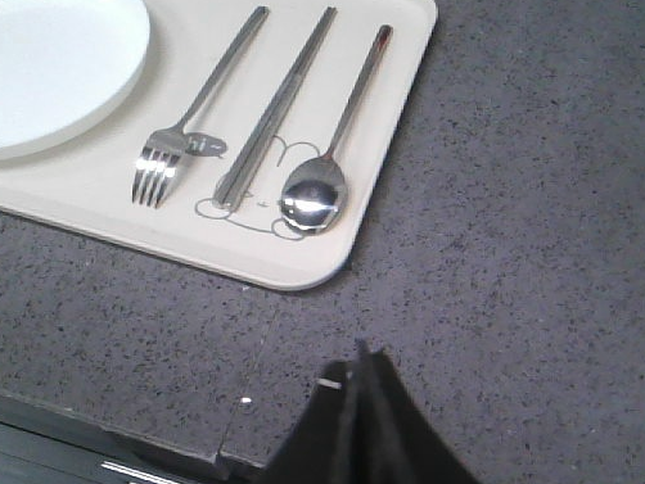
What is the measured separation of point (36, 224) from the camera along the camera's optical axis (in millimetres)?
368

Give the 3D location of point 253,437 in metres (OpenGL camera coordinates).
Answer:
(-0.032, -0.092, -0.301)

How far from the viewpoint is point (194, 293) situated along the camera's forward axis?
0.342 metres

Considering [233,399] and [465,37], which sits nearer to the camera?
[233,399]

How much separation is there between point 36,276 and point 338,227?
0.165m

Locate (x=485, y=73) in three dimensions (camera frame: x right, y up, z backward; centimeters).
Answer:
(11.0, 11.4, -42.6)

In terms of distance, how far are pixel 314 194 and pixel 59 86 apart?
0.188 meters

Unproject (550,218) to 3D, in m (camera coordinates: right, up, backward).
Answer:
(0.131, 0.013, -0.360)

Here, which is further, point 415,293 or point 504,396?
point 415,293

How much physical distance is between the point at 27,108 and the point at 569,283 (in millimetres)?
345

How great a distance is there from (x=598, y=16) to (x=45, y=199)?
395mm

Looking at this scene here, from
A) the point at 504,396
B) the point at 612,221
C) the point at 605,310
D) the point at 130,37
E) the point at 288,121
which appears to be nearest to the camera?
the point at 504,396

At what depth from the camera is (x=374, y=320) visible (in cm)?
33.0

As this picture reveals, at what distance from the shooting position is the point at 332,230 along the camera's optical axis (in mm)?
359

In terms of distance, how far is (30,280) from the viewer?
349 mm

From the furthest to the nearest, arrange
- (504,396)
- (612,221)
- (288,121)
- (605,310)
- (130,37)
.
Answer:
(130,37), (288,121), (612,221), (605,310), (504,396)

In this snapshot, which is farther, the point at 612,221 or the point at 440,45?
the point at 440,45

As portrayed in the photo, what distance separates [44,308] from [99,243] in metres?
0.045

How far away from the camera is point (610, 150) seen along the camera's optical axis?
1.267 feet

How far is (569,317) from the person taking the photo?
32.7 centimetres

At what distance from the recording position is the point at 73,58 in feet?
1.423

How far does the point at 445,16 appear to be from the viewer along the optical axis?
1.504ft

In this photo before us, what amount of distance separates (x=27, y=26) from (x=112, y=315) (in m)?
0.241
